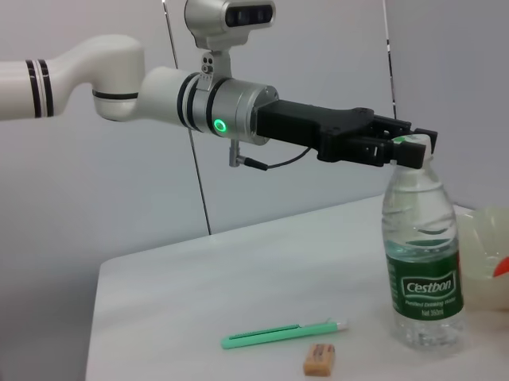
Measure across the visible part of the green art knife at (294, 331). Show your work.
Physical span ≈ 12.5 cm
Endpoints: (221, 343), (344, 324)
Apparent span = √((344 - 221)² + (343 - 324)²) = 124 px
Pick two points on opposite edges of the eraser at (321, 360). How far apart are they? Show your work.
Physical span ≈ 2.3 cm
Endpoints: (305, 360), (332, 360)
Apparent span = 332 - 305 = 27 px
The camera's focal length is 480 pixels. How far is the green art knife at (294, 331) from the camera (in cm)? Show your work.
Distance = focal length × physical span / apparent span = 480 × 12.5 / 124 = 48.4 cm
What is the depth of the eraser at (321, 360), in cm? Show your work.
Distance = focal length × physical span / apparent span = 480 × 2.3 / 27 = 40.9 cm
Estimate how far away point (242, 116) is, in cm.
41.9
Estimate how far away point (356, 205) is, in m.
0.931
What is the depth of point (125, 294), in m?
0.661
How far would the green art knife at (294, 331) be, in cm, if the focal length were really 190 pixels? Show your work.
Distance = focal length × physical span / apparent span = 190 × 12.5 / 124 = 19.2 cm
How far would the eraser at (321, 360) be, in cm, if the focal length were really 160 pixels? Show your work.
Distance = focal length × physical span / apparent span = 160 × 2.3 / 27 = 13.6 cm
